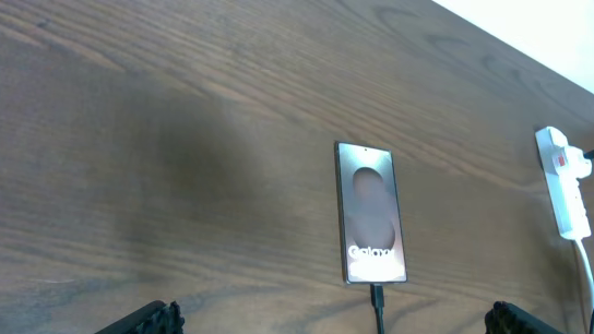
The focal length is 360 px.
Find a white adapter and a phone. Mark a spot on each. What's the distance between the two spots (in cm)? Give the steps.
White adapter: pixel (567, 167), depth: about 58.6 cm
Phone: pixel (366, 181), depth: about 41.2 cm
Gap across the image: about 35.3 cm
Depth gap = 58.6 - 41.2 = 17.4 cm
Distance = sqrt(gap across the image^2 + depth gap^2) = sqrt(35.3^2 + 17.4^2) = 39.4 cm
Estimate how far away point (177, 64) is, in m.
0.349
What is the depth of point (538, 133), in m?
0.650
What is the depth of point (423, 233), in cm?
43.8
